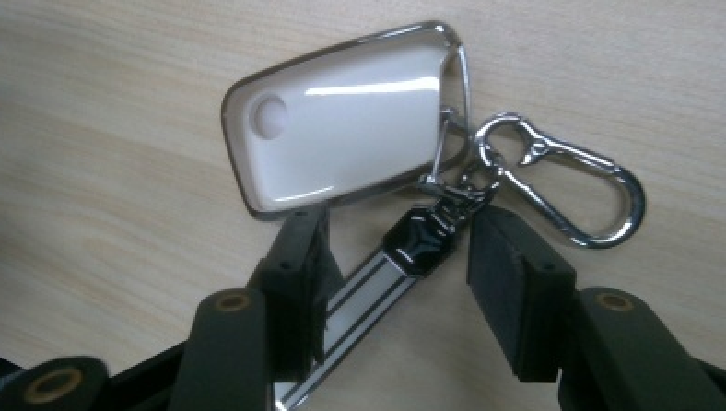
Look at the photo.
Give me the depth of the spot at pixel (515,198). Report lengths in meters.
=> 0.11 m
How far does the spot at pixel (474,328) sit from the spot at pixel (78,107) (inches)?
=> 6 in
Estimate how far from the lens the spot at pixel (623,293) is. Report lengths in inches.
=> 3 in
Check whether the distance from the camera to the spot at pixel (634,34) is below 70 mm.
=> No
